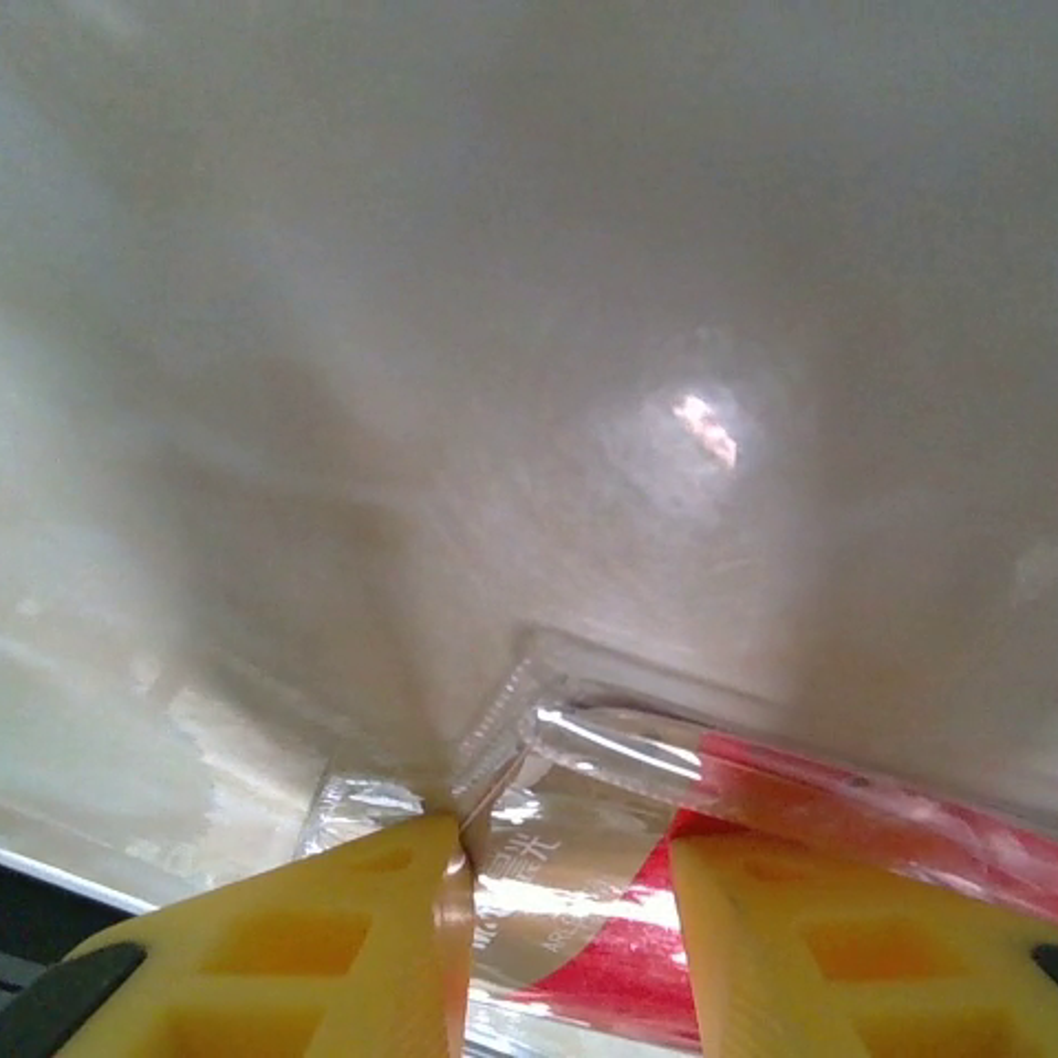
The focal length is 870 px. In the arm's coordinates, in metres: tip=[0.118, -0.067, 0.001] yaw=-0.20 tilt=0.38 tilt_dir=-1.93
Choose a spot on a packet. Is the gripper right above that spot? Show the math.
Packet: at (594, 871)
Where the gripper would land: (586, 852)
Offset right in the image ~ 0.001 m
Offset up in the image ~ 0.007 m (measured parallel to the ground, though from here the point appears below the landing spot)
Image right, in the arm's axes = (cos(yaw), sin(yaw)) = (cos(-0.20), sin(-0.20)) = (0.980, -0.199)
Image up, in the arm's axes = (-sin(yaw), cos(yaw)) = (0.199, 0.980)
Move = offset right * image right + offset up * image up = 0.001 * (0.980, -0.199) + 0.007 * (0.199, 0.980) = (0.002, 0.007) m
Target = tip + move = (0.118, -0.067) + (0.002, 0.007) = (0.120, -0.060) m
Length of the move = sqrt(0.002**2 + 0.007**2) = 0.007 m
Lined up (within 0.02 m)? 0.007 < 0.02, so yes
